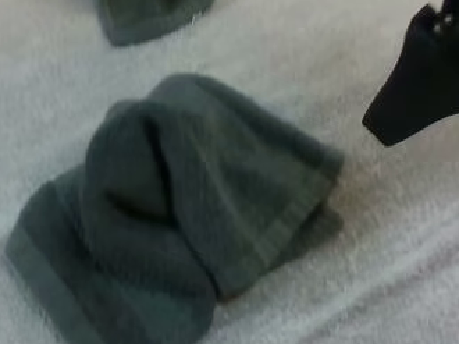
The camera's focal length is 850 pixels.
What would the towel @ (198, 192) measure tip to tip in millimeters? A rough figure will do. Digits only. 189
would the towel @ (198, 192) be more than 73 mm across yes
